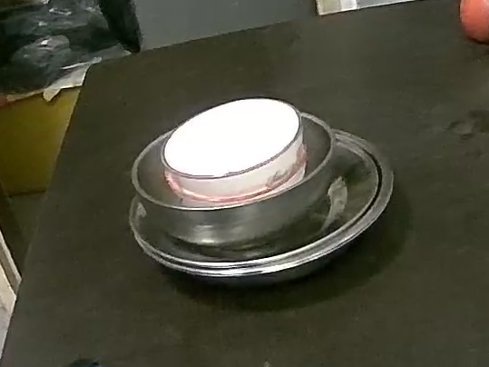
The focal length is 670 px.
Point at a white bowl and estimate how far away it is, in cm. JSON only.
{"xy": [242, 150], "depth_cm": 38.3}
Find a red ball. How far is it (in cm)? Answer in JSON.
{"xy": [474, 10], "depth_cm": 63.8}
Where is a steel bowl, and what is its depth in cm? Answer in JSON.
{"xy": [252, 219], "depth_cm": 36.6}
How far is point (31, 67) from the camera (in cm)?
178.1
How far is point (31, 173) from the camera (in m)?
2.01
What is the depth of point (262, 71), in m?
0.67
